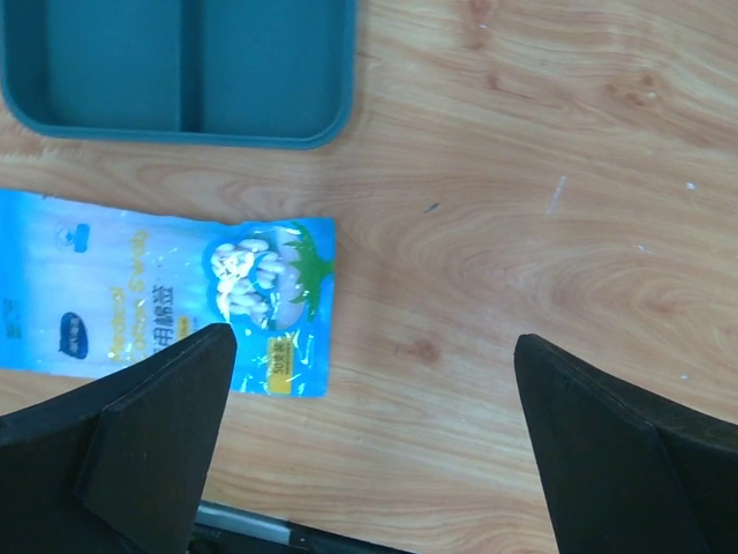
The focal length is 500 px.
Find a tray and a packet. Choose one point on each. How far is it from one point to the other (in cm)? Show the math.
Tray: pixel (204, 72), depth ≈ 24.2 cm
Packet: pixel (119, 277), depth ≈ 24.4 cm
Gap in the image plane ≈ 10.9 cm
Depth gap = 24.4 − 24.2 = 0.2 cm
Distance = √(gap in the image plane² + depth gap²) = √(10.9² + 0.2²) = 10.9 cm
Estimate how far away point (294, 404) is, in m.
0.268
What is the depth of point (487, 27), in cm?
24.4
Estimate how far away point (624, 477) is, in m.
0.083
